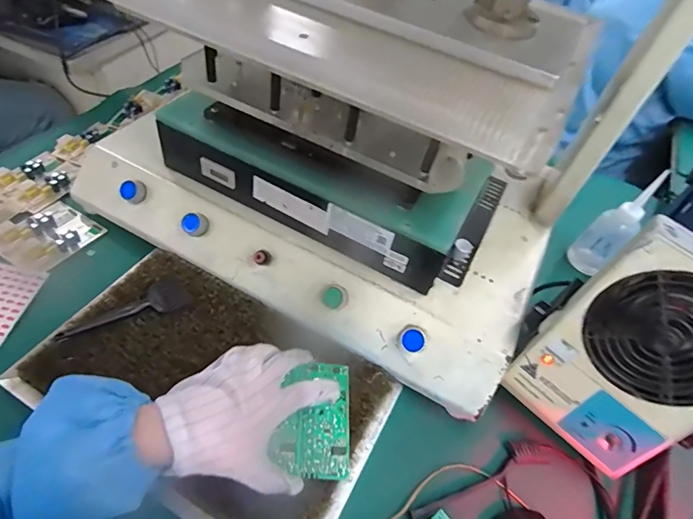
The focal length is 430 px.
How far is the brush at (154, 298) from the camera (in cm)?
49.2
